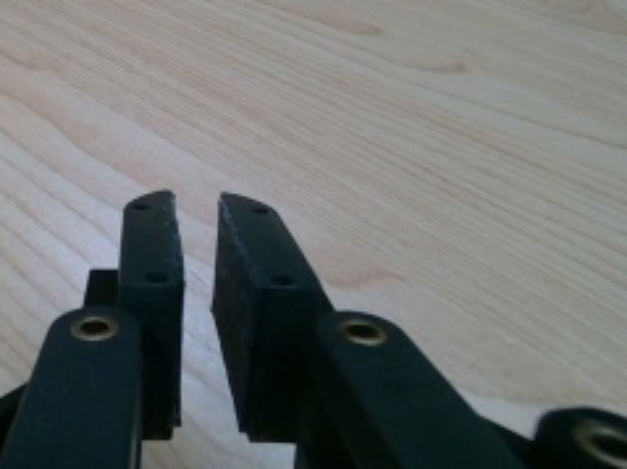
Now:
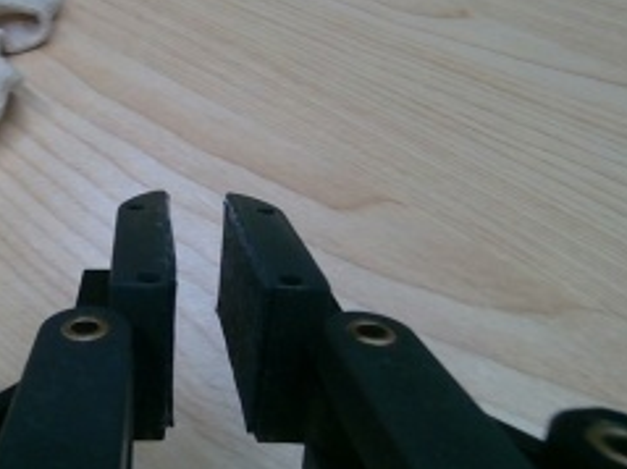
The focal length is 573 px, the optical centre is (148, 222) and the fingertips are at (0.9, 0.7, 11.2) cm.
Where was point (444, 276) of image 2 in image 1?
[450, 361]
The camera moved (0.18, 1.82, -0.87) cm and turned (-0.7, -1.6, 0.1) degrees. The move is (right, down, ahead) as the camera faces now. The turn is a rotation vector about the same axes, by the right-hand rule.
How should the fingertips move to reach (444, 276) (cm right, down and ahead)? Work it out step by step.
In image 1: (450, 361)
Lens distortion: small
With the camera's turn undone = (450, 361) rotated by (0.7, 1.6, -0.1) degrees = (470, 355)
Disparity in y = 355 - 276 = 79 px
Pixels from centre = 355 - 222 = 133 px
Depth = (focal length * move down - pixels from centre * move ahead) / disparity = (573 * 1.82 - 133 * (-0.87)) / 79 = (1042.86 - (-115.71)) / 79 = 1158.57 / 79 = 14.7 cm
Right of the camera = (x - centre x) * depth / focal length = (444 - 148) * 14.7 / 573 = 7.6 cm
Down from the camera = (y - centre y) * depth / focal length = (276 - 222) * 14.7 / 573 = 1.4 cm
From the fingertips = (right, down, depth) - fingertips = (7.6, 1.4, 14.7) - (0.9, 0.7, 11.2) = (6.7, 0.7, 3.5) cm
Would closing now pinch that exact spot? no
